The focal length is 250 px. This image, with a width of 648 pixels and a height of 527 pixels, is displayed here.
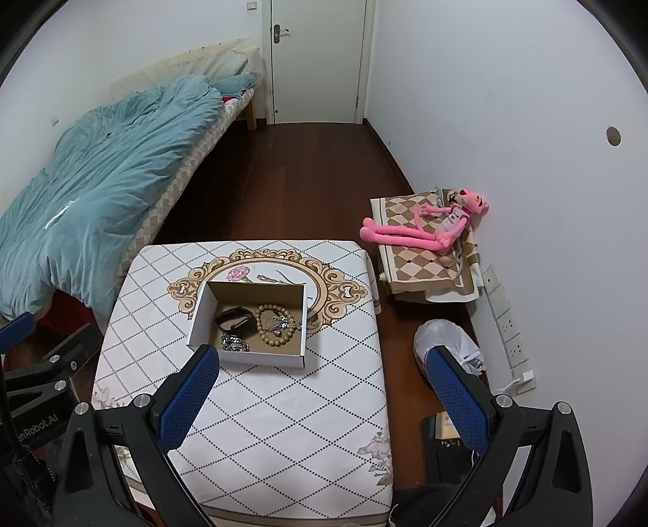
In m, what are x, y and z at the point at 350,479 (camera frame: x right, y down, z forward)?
(0.043, 0.304, 0.280)

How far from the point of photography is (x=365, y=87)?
1798mm

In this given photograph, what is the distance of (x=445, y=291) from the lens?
77.2 centimetres

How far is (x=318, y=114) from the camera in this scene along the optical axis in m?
2.042

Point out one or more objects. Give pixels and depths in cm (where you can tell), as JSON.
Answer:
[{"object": "pink plush toy", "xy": [425, 227], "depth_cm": 91.7}, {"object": "blue quilt", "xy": [93, 195]}, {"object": "black band", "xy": [235, 318]}, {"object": "silver chain", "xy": [234, 345]}, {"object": "patterned table", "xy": [284, 405], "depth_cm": 35.1}, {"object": "small cardboard box", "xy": [201, 316], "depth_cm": 37.6}]

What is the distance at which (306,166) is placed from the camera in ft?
5.190

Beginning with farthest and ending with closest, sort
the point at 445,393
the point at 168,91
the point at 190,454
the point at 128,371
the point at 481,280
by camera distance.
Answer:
the point at 168,91 > the point at 481,280 > the point at 128,371 > the point at 190,454 > the point at 445,393

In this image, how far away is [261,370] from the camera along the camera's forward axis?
15.06 inches

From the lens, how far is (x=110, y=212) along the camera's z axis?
439 mm

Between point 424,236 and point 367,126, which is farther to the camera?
point 367,126

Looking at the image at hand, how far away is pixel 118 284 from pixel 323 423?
0.560 m

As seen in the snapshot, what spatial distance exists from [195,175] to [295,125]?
1.118m

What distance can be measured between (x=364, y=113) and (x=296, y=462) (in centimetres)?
258.8

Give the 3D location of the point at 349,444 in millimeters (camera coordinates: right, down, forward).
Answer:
(41, 255, 316)

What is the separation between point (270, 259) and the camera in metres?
0.519

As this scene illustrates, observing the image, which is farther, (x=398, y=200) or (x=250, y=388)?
(x=398, y=200)

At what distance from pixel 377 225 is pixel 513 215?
1.611 ft

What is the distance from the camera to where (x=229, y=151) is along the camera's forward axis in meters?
1.730
